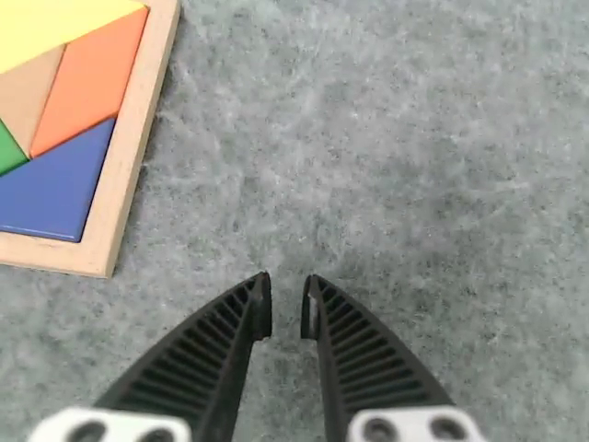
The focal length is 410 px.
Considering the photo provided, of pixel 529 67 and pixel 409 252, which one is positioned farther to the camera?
pixel 529 67

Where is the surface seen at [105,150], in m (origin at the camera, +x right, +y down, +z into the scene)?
(-0.074, -0.026, 0.156)

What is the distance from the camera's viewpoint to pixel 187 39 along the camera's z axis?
181 millimetres

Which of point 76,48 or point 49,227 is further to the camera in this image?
point 76,48

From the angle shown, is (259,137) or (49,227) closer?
(49,227)

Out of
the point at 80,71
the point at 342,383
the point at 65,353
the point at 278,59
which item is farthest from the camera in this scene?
the point at 278,59

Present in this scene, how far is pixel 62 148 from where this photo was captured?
0.152 meters

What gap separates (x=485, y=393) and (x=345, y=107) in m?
0.128

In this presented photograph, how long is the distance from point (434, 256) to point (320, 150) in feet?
0.211

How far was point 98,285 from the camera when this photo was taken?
148mm

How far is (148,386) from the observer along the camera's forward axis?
0.272 feet

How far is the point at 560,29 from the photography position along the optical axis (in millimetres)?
213

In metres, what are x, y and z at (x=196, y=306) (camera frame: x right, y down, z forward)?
(-0.039, 0.031, 0.151)

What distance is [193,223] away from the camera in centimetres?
15.9

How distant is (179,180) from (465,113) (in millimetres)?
130

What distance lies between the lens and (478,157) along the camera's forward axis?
18.4 cm

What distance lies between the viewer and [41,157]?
15.0 centimetres

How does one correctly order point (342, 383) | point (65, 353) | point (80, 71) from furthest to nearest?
point (80, 71)
point (65, 353)
point (342, 383)

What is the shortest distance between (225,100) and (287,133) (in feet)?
0.098

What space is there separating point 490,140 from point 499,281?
63 mm

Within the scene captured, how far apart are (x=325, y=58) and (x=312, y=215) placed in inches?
2.94

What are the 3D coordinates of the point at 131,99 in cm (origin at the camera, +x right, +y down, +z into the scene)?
(-6.7, -4.7, 16.2)

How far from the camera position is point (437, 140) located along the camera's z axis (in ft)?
0.604
